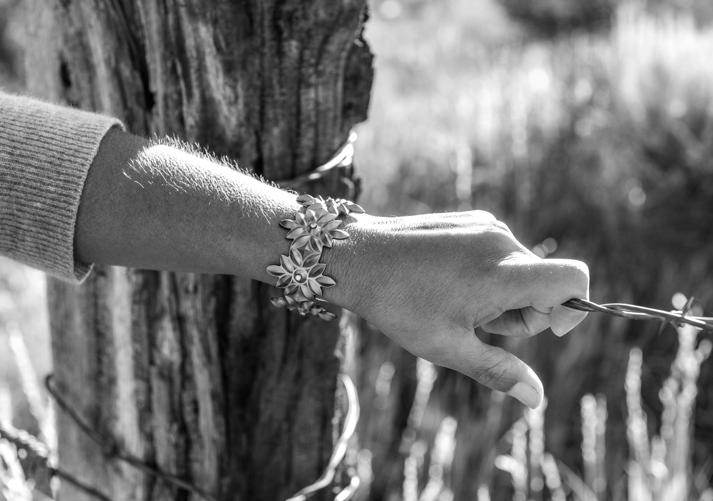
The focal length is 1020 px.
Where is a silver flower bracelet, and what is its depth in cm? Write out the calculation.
Pixel: (309, 253)
Endpoints: (294, 308), (325, 198)
Size in pixels = √((325 − 294)² + (308 − 198)²) = 114 px
True size ≈ 6.3 cm
Depth = focal length × true size / size in pixels = 1020 × 6.3 / 114 = 56.4 cm
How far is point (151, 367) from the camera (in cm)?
72.0
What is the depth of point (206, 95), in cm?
66.5
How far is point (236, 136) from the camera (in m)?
0.674
